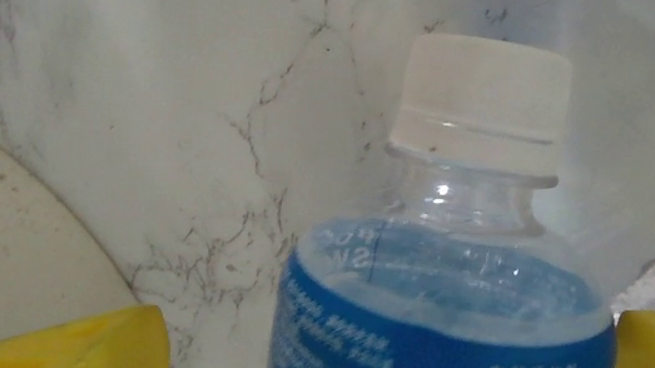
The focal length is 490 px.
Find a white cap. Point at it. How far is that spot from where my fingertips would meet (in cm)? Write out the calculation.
Where the fingertips would meet: at (391, 334), depth ≈ 9.3 cm
White cap: at (484, 105), depth ≈ 10.5 cm
Forward = object depth - fingertip depth = 10.5 - 9.3 = 1.2 cm
Right of the fingertips ≈ 2.0 cm
Down from the fingertips ≈ -4.4 cm
Total distance = √(forward² + right² + down²) = √(1.2² + 2.0² + (-4.4)²) = 5.0 cm
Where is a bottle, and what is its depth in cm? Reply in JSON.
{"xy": [436, 318], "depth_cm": 7.2}
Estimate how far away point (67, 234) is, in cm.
16.9
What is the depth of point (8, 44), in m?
0.155
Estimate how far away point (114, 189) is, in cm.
16.4
